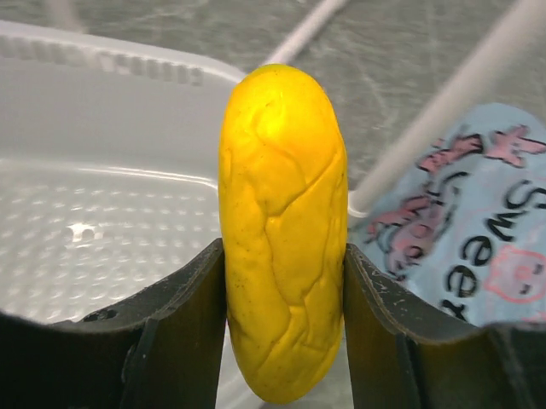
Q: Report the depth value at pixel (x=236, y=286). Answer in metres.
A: 0.122 m
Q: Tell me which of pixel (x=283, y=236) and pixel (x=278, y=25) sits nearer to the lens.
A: pixel (x=283, y=236)
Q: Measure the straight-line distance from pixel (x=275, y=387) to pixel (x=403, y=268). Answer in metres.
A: 0.248 m
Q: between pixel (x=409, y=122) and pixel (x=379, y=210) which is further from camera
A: pixel (x=409, y=122)
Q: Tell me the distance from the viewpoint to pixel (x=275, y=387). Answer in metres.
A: 0.128 m
